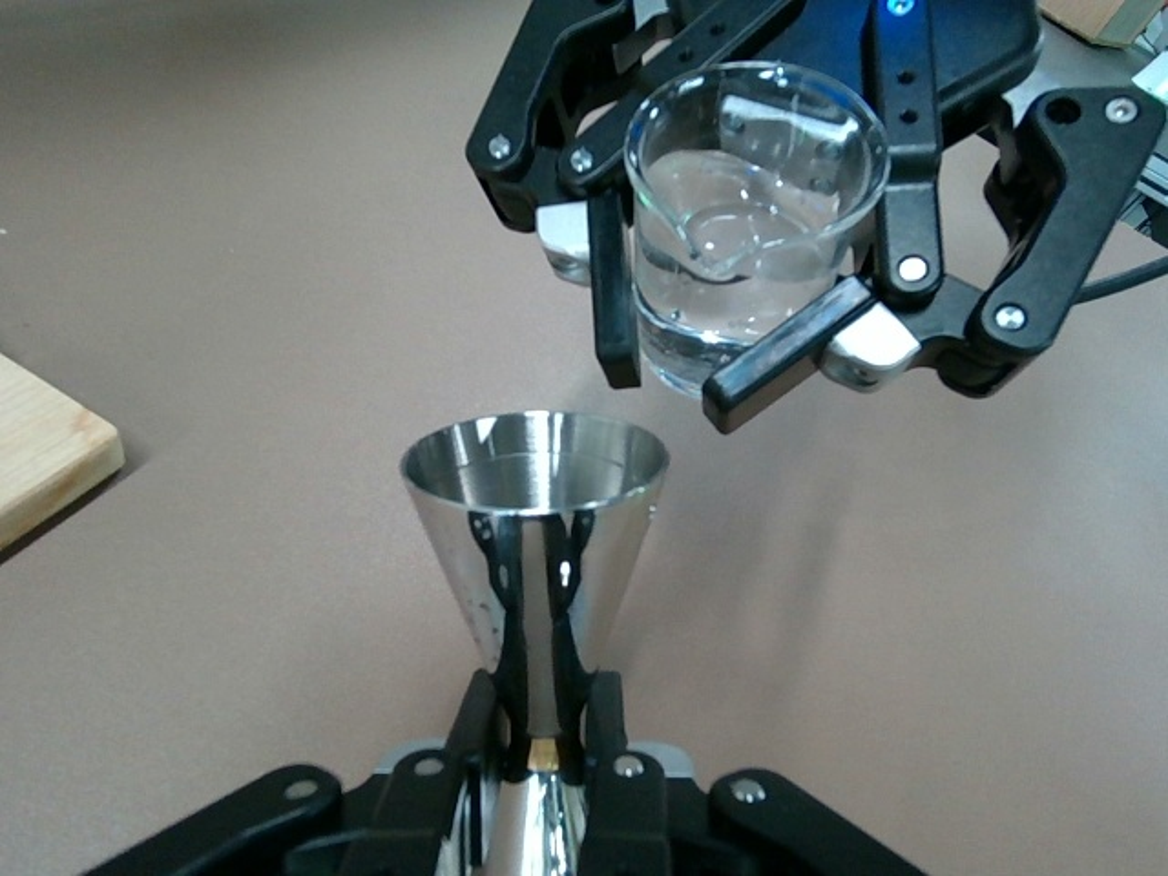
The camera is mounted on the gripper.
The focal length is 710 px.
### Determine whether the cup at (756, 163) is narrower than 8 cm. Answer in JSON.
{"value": true}

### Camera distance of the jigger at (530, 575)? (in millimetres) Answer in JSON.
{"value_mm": 112}

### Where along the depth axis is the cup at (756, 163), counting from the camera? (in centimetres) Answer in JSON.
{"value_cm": 15.9}

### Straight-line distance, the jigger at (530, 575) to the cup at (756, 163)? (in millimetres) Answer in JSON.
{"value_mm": 107}

